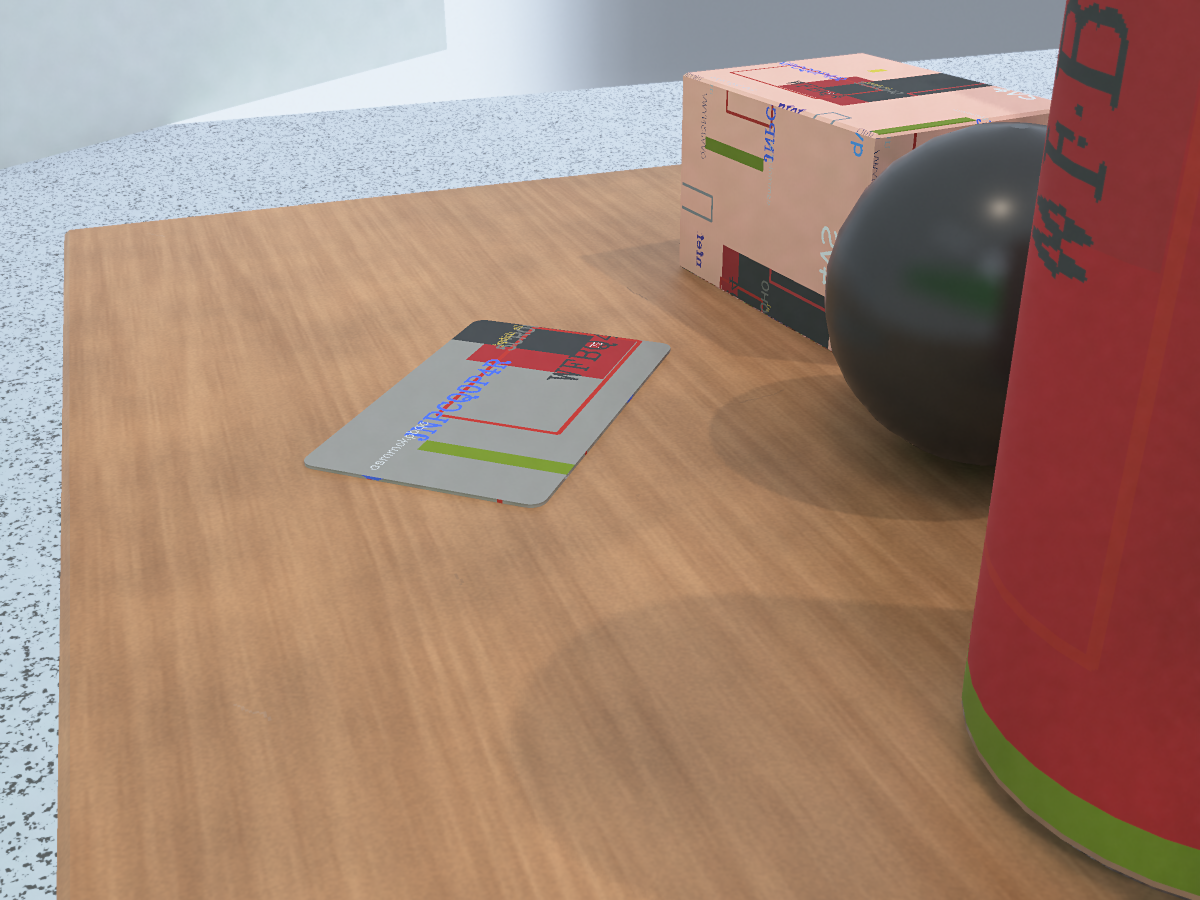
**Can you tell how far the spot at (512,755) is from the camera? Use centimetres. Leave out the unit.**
18.1

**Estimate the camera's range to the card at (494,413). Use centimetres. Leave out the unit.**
28.0

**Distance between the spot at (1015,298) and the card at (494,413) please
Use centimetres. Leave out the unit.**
11.5

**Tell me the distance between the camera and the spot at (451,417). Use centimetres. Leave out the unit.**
27.9

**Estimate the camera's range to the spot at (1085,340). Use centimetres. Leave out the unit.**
13.8

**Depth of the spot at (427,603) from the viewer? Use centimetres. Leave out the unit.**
21.6

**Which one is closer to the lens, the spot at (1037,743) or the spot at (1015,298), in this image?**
spot at (1037,743)

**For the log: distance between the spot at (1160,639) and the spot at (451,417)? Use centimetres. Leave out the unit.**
17.0

